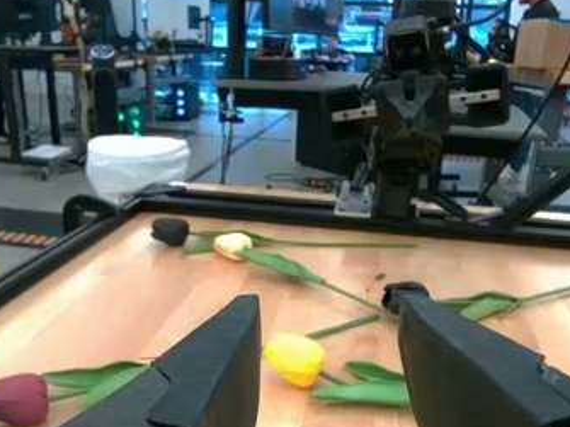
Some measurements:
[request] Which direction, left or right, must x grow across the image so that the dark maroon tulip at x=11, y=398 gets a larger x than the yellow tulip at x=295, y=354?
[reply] left
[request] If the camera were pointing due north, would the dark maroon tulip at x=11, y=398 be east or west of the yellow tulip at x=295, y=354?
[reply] west
